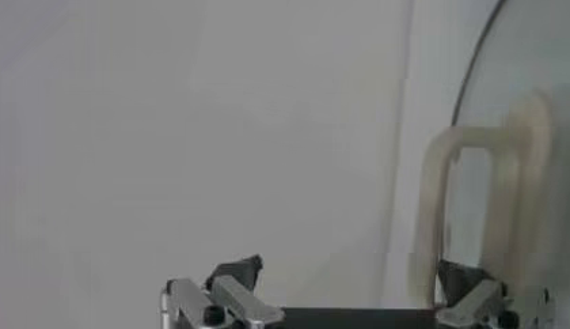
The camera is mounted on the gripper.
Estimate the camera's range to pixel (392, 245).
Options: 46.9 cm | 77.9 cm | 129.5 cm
46.9 cm
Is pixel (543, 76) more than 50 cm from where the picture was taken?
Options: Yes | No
No
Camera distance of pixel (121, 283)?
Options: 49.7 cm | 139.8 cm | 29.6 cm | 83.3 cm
49.7 cm
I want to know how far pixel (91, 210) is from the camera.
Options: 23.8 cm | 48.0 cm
48.0 cm
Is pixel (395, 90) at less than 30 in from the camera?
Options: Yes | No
Yes
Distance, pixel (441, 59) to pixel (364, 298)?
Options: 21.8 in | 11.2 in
11.2 in
